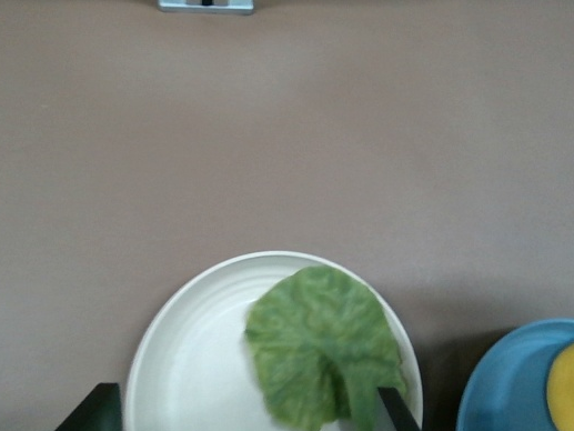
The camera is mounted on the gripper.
Prompt: Tell me the sideways offset of the lettuce near (x=326, y=349) relative to the end effector. Answer in cm.
Response: right by 4.7 centimetres

Prompt: Report the depth value at the lettuce near (x=326, y=349). Answer in cm.
Response: 30.7 centimetres

